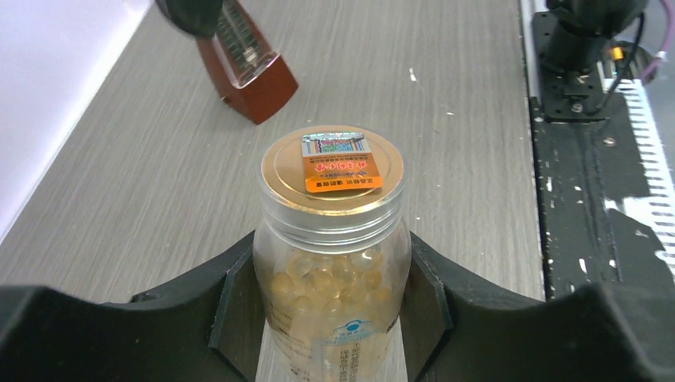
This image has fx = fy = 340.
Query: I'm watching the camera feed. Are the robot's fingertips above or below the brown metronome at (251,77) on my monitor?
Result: The robot's fingertips appear below the brown metronome at (251,77) in the photo.
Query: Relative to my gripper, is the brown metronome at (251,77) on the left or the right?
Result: That's left.
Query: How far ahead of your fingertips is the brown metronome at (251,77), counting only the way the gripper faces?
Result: Estimated 332 millimeters.
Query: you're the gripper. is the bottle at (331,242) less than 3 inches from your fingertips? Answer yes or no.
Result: yes
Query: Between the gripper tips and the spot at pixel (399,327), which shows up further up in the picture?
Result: The gripper tips are further up in the picture.
